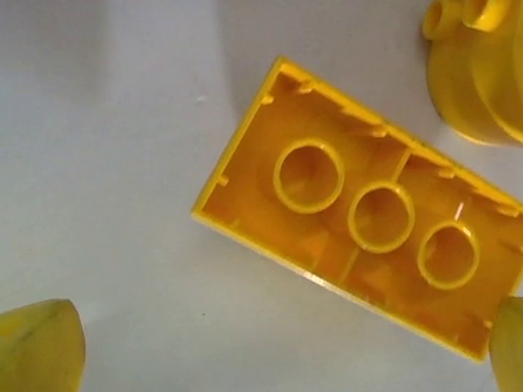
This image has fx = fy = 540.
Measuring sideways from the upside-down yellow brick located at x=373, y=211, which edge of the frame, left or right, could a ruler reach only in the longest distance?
left

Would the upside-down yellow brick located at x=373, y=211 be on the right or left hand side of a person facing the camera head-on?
left

